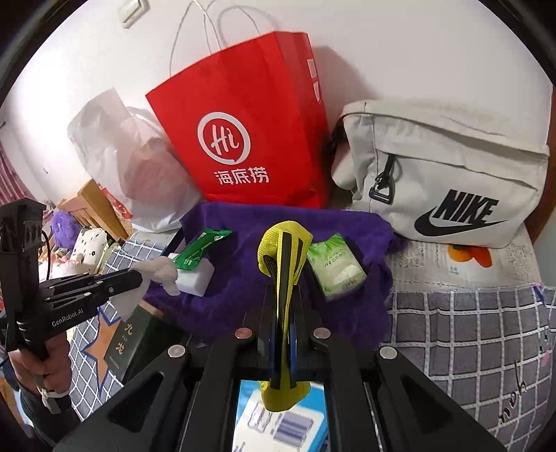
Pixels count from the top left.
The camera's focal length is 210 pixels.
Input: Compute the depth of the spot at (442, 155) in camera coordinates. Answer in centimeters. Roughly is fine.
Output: 17
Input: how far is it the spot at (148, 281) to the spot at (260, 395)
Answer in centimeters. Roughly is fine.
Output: 16
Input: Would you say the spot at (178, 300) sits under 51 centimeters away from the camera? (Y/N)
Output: Y
